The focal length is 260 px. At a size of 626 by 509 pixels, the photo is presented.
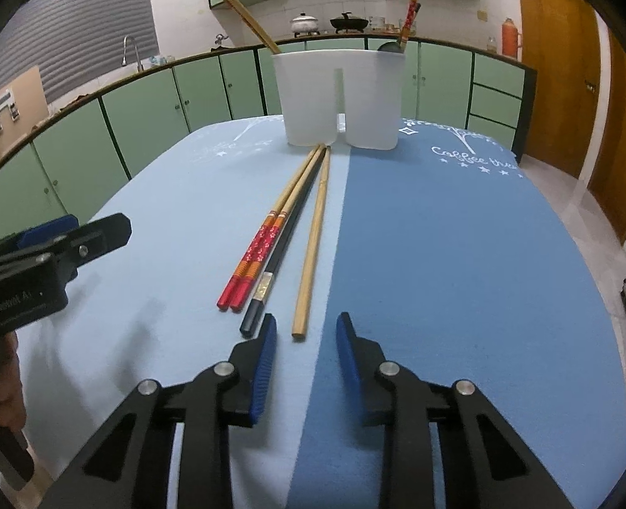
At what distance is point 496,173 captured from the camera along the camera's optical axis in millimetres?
241

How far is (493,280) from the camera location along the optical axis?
0.137m

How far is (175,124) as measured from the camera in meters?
1.254

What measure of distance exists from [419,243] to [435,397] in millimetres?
120

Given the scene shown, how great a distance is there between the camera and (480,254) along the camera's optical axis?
0.154 m

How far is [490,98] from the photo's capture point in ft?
3.725

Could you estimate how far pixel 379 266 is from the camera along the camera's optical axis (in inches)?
6.05

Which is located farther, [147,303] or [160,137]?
[160,137]

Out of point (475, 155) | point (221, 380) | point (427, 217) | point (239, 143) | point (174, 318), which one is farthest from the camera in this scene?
point (239, 143)

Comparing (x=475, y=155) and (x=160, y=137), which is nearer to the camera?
(x=475, y=155)

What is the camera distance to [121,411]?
46 millimetres

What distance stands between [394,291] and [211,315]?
4.18 inches

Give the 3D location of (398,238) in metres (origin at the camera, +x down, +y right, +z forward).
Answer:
(-0.012, 0.060, 0.171)

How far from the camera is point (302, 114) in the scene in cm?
26.9

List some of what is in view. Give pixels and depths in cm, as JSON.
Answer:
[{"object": "white holder", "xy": [339, 99], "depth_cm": 25.8}, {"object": "counter", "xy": [451, 278], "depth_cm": 14.2}, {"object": "black chopstick", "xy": [280, 253], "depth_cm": 16.3}, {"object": "plain bamboo chopstick", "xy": [311, 245], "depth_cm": 16.6}]

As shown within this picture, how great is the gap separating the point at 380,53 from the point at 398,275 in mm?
224

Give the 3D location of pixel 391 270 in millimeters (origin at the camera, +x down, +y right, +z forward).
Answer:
(10, 48, 151)

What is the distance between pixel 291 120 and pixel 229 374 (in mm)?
290
